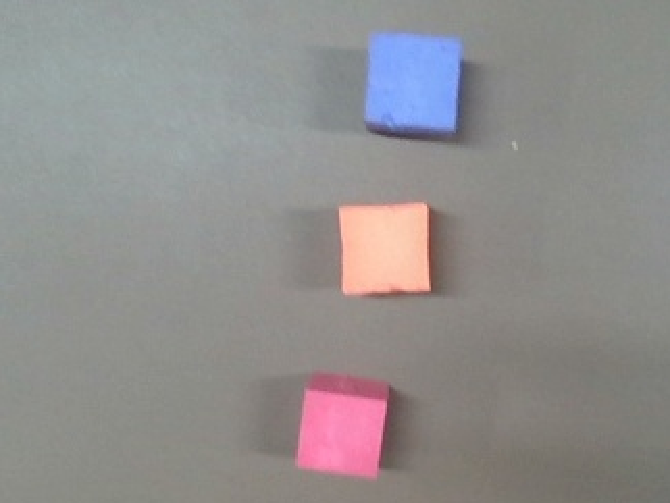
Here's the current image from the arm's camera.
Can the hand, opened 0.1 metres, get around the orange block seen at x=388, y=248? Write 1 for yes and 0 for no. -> 1
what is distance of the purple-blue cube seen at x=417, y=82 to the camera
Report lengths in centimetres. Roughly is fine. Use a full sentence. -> The z-distance from the camera to the purple-blue cube seen at x=417, y=82 is 54 centimetres.
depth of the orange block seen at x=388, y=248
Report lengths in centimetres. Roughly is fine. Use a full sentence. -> The distance between the lens and the orange block seen at x=388, y=248 is 56 centimetres.
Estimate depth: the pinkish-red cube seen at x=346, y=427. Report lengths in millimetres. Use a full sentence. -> In this image, the depth of the pinkish-red cube seen at x=346, y=427 is roughly 587 millimetres.
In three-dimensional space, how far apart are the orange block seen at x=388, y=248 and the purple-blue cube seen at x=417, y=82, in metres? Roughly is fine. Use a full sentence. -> The orange block seen at x=388, y=248 and the purple-blue cube seen at x=417, y=82 sit about 0.11 metres from each other.
